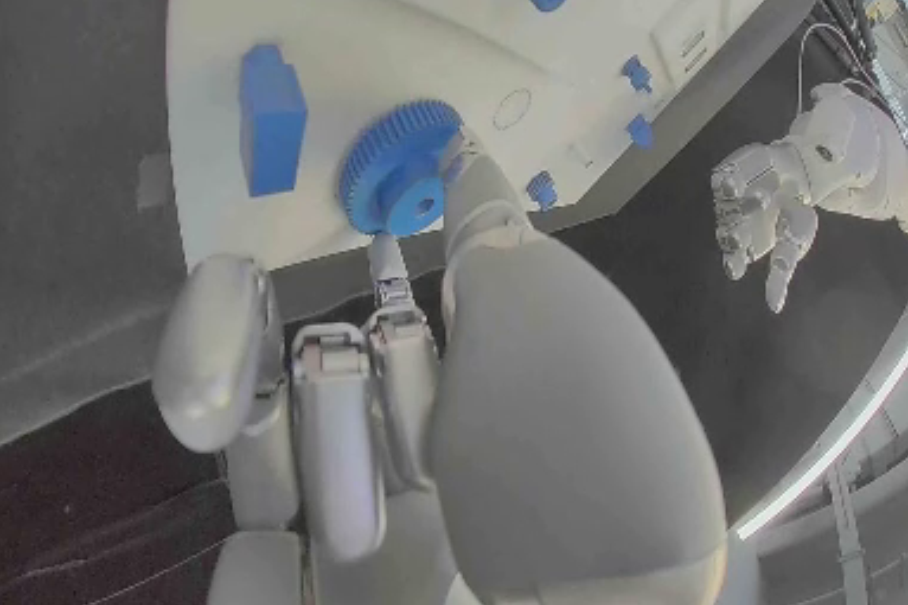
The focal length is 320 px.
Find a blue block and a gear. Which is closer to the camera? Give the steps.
Blue block: at (273, 112), depth ≈ 5.4 cm
Gear: at (404, 169), depth ≈ 11.5 cm
Compare the depths: 5.4 < 11.5
Closer: blue block
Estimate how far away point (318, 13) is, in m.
0.065
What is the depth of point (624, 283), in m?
0.982
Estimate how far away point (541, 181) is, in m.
0.244
